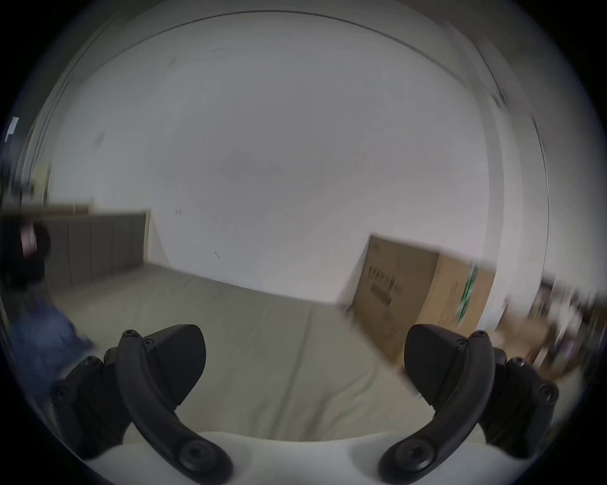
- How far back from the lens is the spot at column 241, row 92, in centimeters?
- 87.8 cm, roughly.
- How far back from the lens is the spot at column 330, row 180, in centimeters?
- 102.7 cm, roughly.
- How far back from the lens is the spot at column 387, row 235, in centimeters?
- 110.9 cm, roughly.
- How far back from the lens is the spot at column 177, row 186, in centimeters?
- 94.3 cm, roughly.
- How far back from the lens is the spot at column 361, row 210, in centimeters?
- 107.1 cm, roughly.
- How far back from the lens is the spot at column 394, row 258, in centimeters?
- 79.5 cm, roughly.
